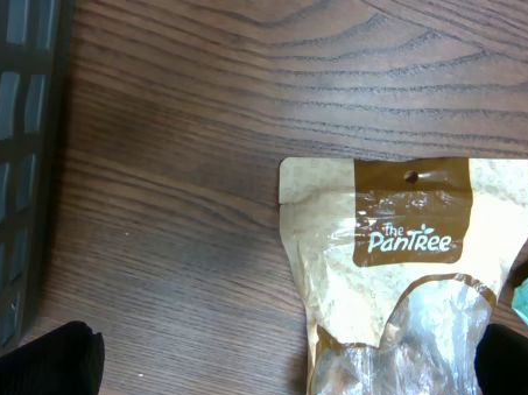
How far does the hand have to reach forward to get level with the tan label near (413, 194)? Tell me briefly. Answer: Something like 12.7 cm.
Is the packet near (406, 232) found on the right side of the jaws from the camera's view? Answer: yes
Give the lateral move that would center the gripper on the tan label near (413, 194). Tell me briefly. Answer: Probably 7.8 cm to the right.
how far do I still have to push forward to be even with the packet near (406, 232)
Tell me briefly. Answer: Around 12.0 cm forward.
